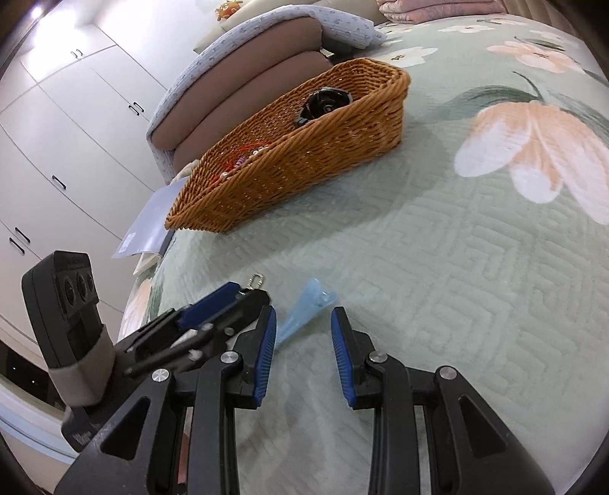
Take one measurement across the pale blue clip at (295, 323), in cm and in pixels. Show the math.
Actual size ≈ 4.8 cm
Endpoints: (278, 346), (323, 289)
Size in the image = √((323 - 278)² + (346 - 289)²) = 73 px
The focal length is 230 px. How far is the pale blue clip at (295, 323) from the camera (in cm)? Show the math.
Depth = focal length · actual size / size in the image = 230 · 4.8 / 73 = 15.1 cm
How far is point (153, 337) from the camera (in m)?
0.14
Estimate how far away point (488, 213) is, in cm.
10.5
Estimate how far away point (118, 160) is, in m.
1.04
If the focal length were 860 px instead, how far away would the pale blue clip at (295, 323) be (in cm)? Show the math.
Depth = focal length · actual size / size in the image = 860 · 4.8 / 73 = 56.5 cm
